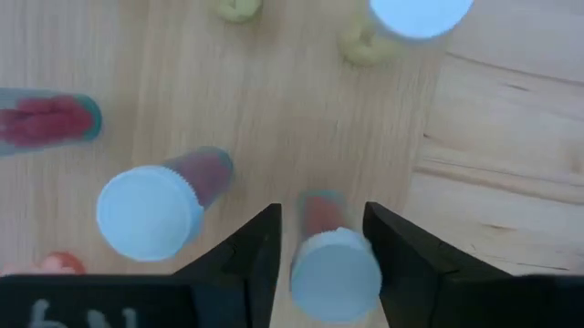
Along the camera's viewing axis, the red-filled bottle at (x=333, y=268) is 7.9 cm out.
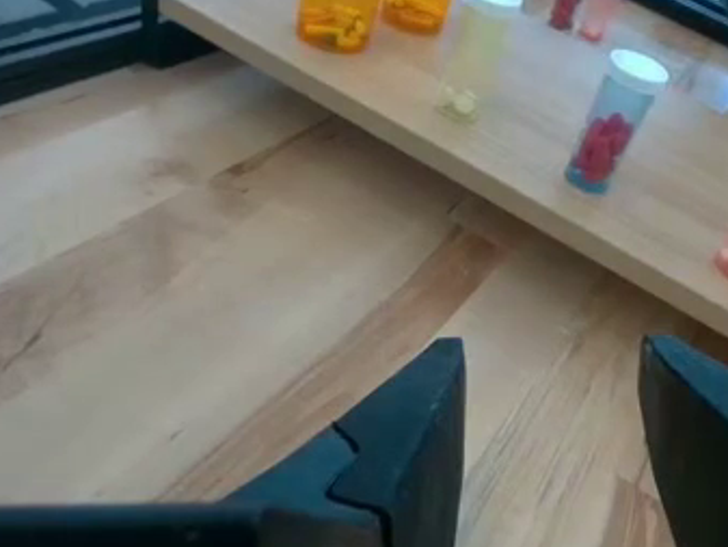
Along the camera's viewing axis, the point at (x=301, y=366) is 26.7 cm out.
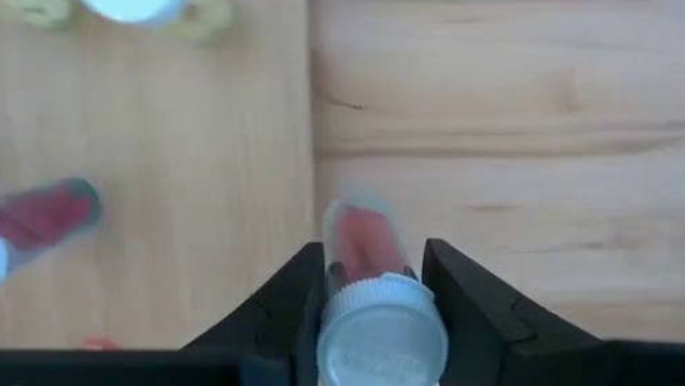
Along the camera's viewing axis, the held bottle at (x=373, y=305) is 7.8 cm out.
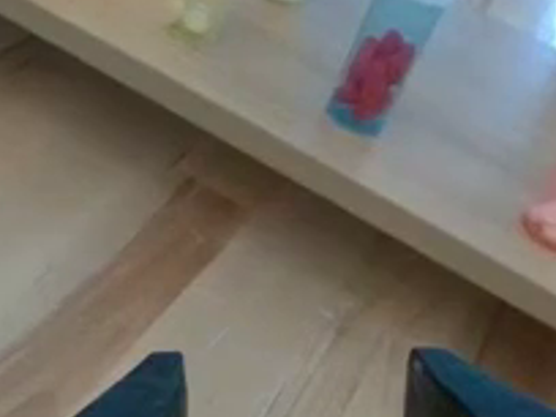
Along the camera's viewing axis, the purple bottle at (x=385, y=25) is 29.5 cm out.
